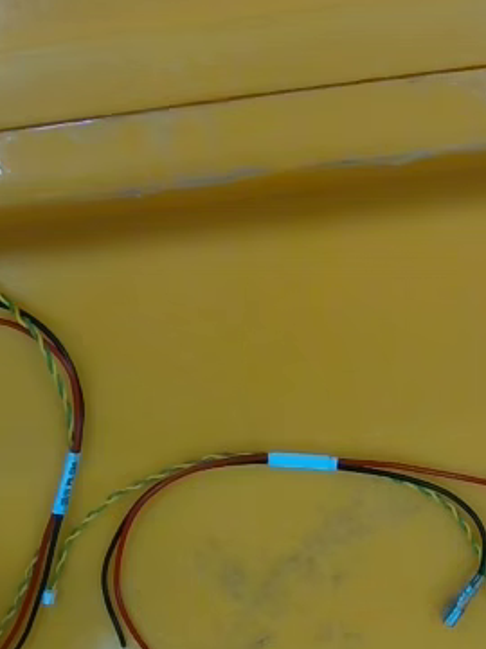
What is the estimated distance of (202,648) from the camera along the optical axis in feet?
0.82

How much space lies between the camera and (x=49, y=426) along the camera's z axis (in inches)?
9.41

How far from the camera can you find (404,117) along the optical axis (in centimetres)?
15.2

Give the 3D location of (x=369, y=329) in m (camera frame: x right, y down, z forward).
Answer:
(0.040, 0.002, 0.225)

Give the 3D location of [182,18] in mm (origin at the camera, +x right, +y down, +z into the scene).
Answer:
(-17, -86, 213)

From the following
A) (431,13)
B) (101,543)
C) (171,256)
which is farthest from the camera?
(101,543)

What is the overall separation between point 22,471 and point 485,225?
0.562ft

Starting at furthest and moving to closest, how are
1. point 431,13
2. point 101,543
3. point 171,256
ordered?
point 101,543, point 171,256, point 431,13

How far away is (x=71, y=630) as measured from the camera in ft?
0.83

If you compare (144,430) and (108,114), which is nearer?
(108,114)

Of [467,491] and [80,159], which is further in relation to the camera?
[467,491]

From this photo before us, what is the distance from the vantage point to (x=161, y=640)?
252 millimetres

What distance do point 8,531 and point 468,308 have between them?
0.17 meters

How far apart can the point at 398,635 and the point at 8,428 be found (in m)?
0.15

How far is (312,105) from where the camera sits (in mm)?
153

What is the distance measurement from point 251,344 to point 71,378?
0.06m

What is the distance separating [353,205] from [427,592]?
13.6 centimetres

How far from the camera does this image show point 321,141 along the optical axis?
15.4 centimetres

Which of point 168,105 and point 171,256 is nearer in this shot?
point 168,105

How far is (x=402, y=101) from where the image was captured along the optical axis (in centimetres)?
15.1

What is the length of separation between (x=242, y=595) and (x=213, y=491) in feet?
0.14

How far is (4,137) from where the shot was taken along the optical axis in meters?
0.16

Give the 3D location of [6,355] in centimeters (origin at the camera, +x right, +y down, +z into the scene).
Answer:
(-7.6, 1.1, 23.6)
